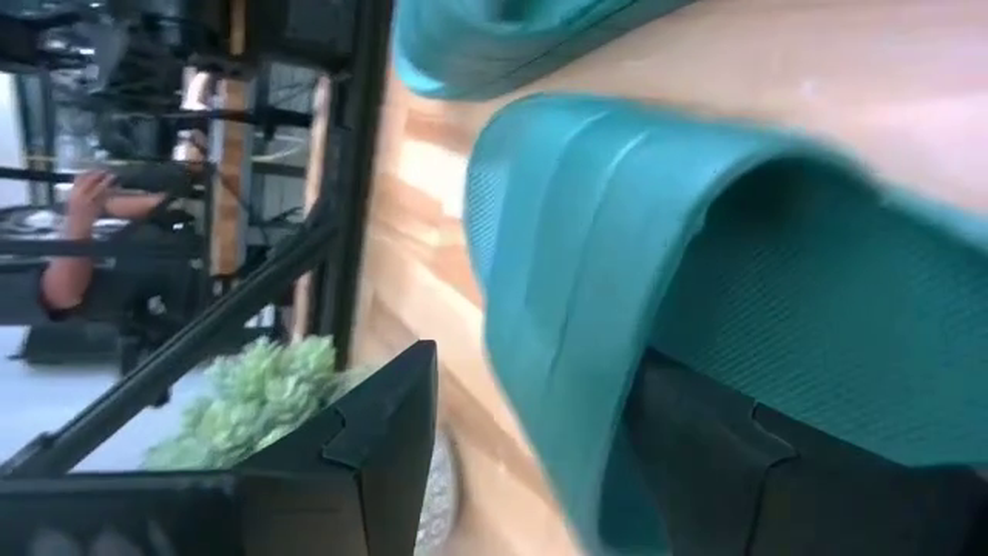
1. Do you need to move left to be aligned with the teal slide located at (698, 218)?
no
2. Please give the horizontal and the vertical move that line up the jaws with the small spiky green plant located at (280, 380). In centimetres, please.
left 10.0 centimetres, down 6.2 centimetres
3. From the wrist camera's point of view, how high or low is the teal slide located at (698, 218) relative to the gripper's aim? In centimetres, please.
up 3.4 centimetres
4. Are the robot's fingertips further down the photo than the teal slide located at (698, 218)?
yes
